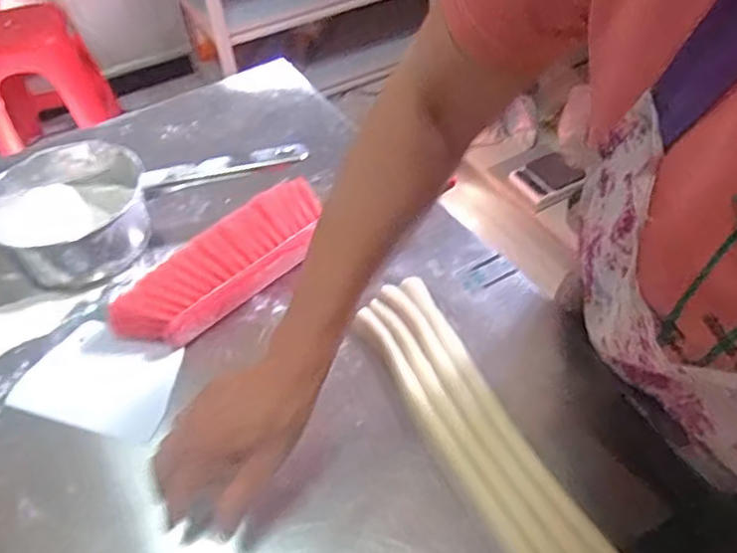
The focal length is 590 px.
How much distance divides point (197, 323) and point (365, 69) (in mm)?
2127

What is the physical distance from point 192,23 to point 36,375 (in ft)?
6.933

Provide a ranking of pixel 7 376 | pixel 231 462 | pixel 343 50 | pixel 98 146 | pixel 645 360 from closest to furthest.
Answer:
pixel 645 360
pixel 231 462
pixel 7 376
pixel 98 146
pixel 343 50

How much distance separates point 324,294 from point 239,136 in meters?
0.491

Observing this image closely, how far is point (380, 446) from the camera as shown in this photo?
506 mm

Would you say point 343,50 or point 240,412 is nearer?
point 240,412

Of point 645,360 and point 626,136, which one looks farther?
point 626,136

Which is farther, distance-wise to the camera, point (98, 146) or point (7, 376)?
point (98, 146)

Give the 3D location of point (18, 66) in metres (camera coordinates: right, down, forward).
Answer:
(-1.193, -0.717, 2.025)

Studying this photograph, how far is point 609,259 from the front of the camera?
0.918 ft

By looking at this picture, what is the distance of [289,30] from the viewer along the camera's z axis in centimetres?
223.5

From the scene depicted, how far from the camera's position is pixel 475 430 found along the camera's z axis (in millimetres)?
503

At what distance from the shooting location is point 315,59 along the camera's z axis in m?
2.373

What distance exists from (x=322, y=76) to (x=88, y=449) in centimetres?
213.4

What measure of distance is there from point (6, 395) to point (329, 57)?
209.8cm

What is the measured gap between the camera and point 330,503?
47.1 cm

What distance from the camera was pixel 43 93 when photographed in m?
2.205

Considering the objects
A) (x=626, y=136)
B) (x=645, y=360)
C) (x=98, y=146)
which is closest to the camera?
(x=645, y=360)

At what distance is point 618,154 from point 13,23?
7.286 ft

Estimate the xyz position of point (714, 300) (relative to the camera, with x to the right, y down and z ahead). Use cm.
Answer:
(14.4, 1.0, 24.7)

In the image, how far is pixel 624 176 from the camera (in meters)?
0.277

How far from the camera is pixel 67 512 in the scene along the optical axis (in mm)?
486

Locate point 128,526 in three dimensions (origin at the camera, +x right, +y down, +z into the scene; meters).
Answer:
(-0.191, 0.199, 0.474)
